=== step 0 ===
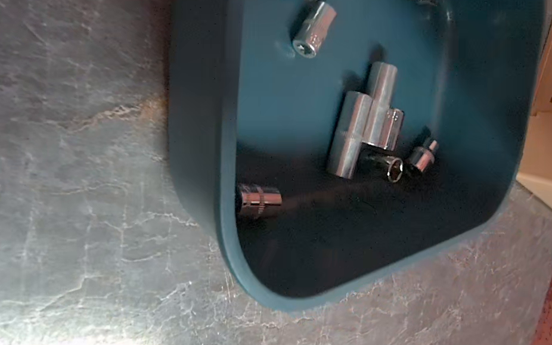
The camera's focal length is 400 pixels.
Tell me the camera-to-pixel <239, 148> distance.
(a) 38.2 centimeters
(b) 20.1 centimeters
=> (b)
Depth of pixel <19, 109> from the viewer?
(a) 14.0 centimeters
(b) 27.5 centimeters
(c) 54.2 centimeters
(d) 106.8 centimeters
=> (a)
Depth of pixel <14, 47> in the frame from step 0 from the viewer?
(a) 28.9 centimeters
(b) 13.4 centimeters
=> (b)
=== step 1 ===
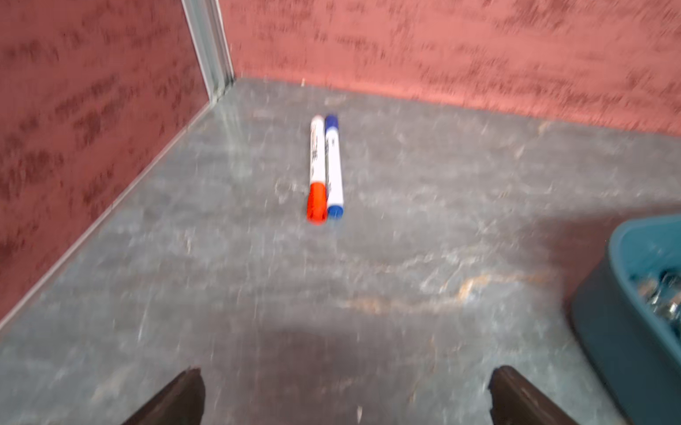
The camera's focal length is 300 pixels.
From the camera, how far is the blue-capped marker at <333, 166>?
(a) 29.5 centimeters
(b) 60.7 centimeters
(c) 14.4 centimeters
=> (a)
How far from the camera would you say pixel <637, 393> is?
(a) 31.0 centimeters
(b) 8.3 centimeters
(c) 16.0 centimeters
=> (c)
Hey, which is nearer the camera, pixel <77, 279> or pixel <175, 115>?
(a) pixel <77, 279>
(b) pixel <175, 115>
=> (a)
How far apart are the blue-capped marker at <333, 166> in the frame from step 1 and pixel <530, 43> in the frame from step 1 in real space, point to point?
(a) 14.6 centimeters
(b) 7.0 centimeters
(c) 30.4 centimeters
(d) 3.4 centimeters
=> (c)
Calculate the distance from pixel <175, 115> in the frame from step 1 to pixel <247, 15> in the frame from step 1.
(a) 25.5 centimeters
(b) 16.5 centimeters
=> (b)
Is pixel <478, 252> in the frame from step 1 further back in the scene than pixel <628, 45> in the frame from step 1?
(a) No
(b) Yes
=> (a)
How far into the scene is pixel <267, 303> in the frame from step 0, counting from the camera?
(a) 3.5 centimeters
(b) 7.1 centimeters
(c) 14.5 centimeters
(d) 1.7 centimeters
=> (c)
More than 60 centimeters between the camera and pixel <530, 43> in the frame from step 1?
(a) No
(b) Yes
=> (a)
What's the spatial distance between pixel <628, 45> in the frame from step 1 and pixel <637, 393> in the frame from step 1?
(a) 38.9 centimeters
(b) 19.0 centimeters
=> (a)
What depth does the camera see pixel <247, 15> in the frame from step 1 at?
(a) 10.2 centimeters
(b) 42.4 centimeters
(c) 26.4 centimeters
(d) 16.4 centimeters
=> (b)
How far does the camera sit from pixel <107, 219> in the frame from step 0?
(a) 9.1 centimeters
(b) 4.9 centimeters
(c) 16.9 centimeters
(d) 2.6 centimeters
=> (c)
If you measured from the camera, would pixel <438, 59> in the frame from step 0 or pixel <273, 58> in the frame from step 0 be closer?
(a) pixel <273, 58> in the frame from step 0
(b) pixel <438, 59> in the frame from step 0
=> (a)
